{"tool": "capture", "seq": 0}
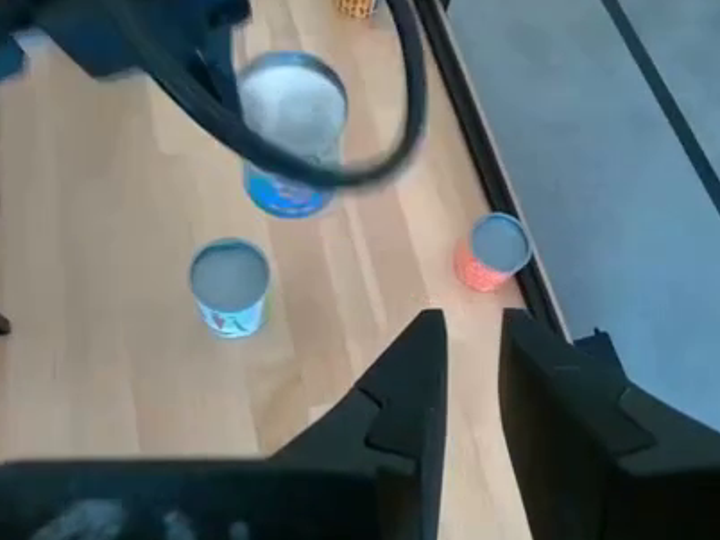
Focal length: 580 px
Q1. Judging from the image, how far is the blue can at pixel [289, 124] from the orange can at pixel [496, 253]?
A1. 0.293 m

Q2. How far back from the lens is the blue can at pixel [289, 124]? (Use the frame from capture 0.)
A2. 0.330 m

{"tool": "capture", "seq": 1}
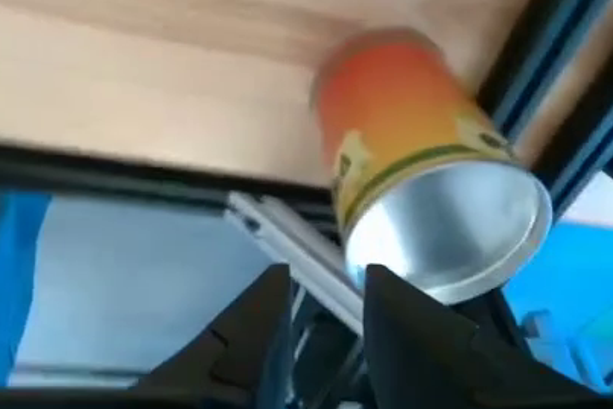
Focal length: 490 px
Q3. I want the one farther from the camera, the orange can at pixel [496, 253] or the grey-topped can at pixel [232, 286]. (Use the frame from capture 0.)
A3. the orange can

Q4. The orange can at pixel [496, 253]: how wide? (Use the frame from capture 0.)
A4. 0.081 m

